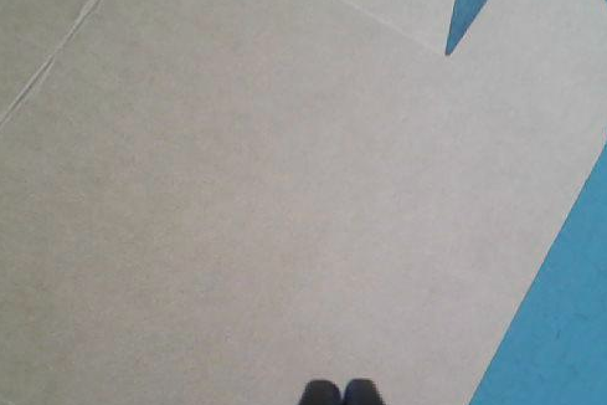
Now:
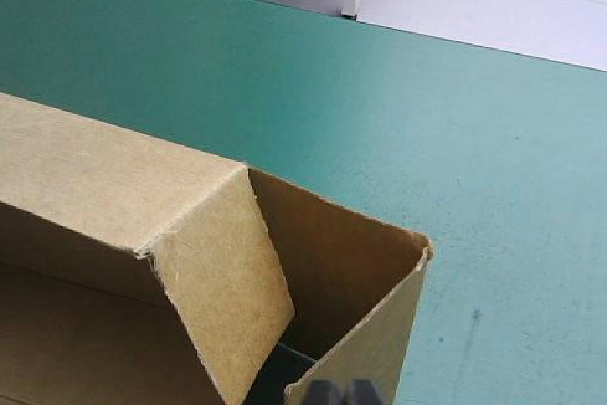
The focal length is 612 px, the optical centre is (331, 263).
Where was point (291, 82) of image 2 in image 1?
out of view
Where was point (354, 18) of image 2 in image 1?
out of view
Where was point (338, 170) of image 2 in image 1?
out of view
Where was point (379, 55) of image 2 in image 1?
out of view
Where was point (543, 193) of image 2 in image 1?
out of view
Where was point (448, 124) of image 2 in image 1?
out of view
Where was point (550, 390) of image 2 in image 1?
out of view
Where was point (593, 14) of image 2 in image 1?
out of view
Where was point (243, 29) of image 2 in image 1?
out of view
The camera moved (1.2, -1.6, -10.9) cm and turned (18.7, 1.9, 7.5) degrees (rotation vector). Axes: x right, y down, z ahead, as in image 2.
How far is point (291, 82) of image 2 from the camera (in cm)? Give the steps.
In image 1: out of view, so can't triangulate
Depth ≈ 64.4 cm
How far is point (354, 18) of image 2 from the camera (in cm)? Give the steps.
In image 1: out of view, so can't triangulate
Depth ≈ 72.1 cm
